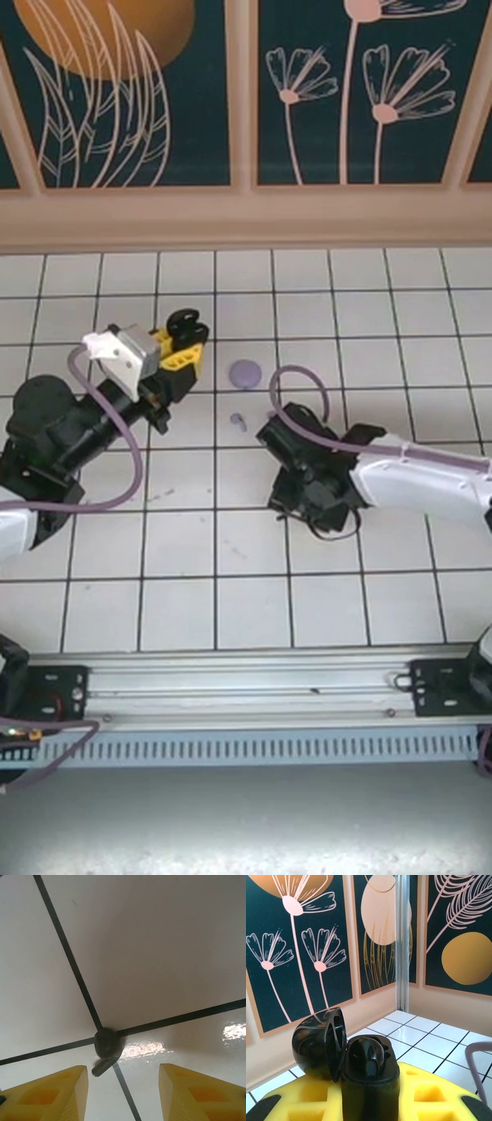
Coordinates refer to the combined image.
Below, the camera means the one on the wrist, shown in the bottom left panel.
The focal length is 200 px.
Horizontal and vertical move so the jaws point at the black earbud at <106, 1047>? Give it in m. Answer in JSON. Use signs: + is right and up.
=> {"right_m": -0.008, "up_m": 0.004}
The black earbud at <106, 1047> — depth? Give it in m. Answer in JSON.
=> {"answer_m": 0.105}
